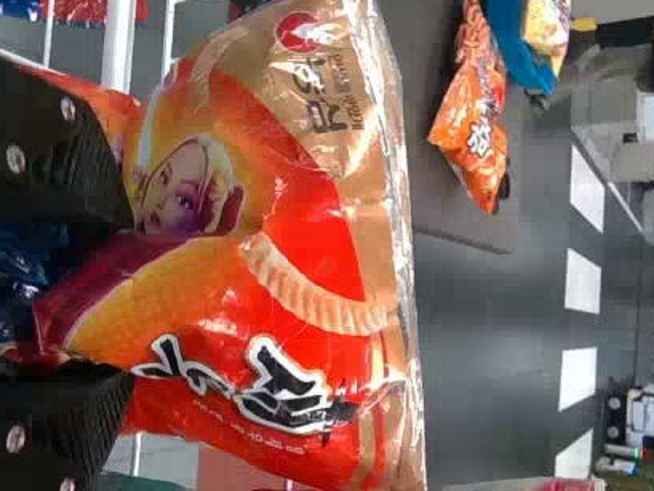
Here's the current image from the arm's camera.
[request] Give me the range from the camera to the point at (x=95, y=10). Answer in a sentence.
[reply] It's about 28.6 cm away.
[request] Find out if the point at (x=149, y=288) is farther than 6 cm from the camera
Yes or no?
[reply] yes
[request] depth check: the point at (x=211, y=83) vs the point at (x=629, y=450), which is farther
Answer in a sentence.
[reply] It would be the point at (x=629, y=450).
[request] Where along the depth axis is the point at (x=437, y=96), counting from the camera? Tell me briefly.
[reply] 102.8 cm from the camera.
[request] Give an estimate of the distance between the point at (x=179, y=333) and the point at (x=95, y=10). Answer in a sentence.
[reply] It's about 20.4 cm.
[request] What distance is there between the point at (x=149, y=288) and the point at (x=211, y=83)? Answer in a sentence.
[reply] It's about 6.1 cm.
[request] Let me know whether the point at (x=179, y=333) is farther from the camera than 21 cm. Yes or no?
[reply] no
